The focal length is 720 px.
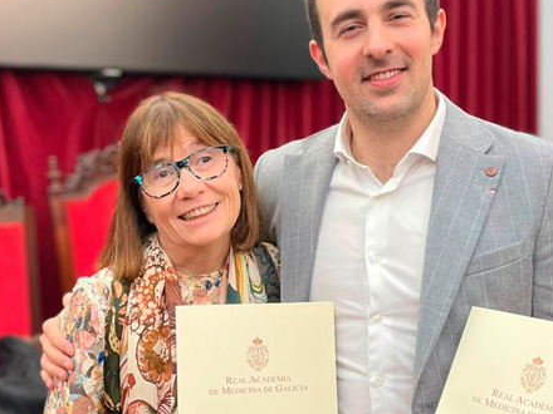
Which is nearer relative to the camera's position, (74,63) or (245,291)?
(245,291)

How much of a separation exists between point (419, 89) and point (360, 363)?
512mm

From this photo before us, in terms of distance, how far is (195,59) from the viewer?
12.3 ft

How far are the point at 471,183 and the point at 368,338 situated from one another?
1.10 feet

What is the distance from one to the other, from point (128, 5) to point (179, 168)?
249 centimetres

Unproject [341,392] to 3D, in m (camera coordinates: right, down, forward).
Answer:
(0.12, 0.34, 1.33)

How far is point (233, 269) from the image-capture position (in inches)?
54.1

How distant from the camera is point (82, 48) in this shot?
3.42 meters

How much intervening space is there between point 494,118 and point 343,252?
4125 millimetres

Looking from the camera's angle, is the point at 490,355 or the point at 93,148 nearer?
the point at 490,355

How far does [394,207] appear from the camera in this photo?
134cm

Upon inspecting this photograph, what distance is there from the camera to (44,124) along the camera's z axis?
353 centimetres

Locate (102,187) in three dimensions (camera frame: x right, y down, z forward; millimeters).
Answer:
(-788, -89, 3285)

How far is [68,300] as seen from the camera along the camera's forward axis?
1.33 meters

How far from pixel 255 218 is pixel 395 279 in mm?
305

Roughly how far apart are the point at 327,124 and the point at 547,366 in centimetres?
349

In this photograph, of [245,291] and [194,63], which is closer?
[245,291]

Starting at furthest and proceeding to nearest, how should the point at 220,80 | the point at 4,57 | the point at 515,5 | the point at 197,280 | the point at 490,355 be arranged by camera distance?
1. the point at 515,5
2. the point at 220,80
3. the point at 4,57
4. the point at 197,280
5. the point at 490,355

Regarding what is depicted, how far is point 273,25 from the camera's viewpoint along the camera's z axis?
399 centimetres

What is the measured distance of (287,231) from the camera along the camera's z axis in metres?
1.41

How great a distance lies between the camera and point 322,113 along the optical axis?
4.44 metres

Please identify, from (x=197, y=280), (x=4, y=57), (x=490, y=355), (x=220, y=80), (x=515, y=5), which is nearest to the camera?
(x=490, y=355)

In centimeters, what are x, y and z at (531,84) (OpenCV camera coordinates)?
(186, -90, 519)
